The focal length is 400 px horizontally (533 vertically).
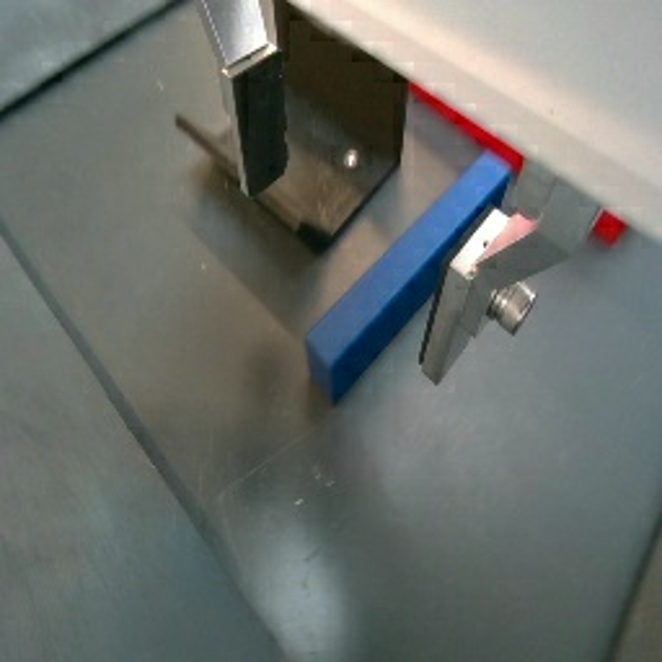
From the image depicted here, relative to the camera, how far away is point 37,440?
183 mm

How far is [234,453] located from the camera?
215 mm

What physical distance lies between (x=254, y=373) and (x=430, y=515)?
111 mm

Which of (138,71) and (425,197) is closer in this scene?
(425,197)

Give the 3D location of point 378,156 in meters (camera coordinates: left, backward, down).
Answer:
(-0.040, -0.293, -0.095)

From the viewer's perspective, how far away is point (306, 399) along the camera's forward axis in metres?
0.226

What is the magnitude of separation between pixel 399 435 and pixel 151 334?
156 millimetres

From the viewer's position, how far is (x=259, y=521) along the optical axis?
0.200 meters

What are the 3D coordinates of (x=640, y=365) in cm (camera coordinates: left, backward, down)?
(-17.6, -22.3, 1.5)

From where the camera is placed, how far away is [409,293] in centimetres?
22.3

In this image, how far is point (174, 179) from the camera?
30.5 cm

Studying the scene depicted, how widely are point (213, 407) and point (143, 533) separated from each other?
63 millimetres

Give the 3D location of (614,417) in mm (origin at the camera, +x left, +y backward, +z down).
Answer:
(-154, -212, 34)

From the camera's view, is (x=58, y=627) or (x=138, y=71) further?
(x=138, y=71)

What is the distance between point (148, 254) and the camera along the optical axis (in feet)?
0.904

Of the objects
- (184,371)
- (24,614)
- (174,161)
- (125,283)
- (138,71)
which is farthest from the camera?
(138,71)

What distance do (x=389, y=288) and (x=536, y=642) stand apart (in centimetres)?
13.8

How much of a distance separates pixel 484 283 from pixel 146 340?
0.208 metres

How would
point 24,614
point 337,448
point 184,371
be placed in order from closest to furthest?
point 24,614, point 337,448, point 184,371

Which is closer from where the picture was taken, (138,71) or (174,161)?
(174,161)

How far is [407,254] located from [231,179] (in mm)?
149

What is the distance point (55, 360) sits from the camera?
0.728 feet

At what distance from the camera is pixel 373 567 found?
18.9 cm
